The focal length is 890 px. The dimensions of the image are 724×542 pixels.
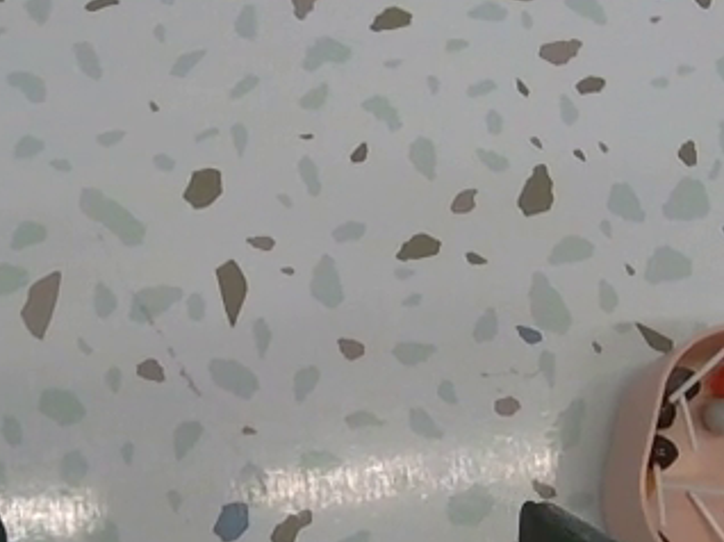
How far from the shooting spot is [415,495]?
13.17 inches

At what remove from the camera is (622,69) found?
417 mm

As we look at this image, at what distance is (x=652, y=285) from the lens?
0.381 metres

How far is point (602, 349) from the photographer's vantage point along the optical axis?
0.368 metres

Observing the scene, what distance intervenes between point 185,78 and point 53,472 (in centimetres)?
17.3

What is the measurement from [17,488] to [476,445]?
0.175 metres

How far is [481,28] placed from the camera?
0.413 metres

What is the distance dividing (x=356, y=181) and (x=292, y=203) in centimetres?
2.9

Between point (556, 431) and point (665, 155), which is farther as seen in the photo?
point (665, 155)

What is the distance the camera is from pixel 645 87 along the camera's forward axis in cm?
41.5

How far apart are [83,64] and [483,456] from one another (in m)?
0.231

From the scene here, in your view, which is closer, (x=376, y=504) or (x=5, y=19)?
(x=376, y=504)

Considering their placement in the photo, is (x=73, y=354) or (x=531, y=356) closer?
(x=73, y=354)

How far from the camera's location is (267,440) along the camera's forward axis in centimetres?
33.3

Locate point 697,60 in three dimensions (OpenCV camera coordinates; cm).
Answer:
(15.2, -9.4, 42.5)

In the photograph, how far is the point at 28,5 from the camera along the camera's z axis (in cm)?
38.3

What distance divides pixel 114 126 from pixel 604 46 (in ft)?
0.722

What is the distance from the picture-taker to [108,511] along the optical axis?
1.033ft

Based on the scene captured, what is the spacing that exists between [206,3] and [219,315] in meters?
0.142

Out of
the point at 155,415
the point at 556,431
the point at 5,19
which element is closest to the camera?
the point at 155,415

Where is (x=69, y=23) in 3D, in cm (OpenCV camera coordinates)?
(-12.5, -10.4, 38.3)

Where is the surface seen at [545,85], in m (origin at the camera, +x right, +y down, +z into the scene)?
(0.080, -0.080, 0.407)

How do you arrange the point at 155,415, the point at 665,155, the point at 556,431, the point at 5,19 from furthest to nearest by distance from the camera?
1. the point at 665,155
2. the point at 5,19
3. the point at 556,431
4. the point at 155,415
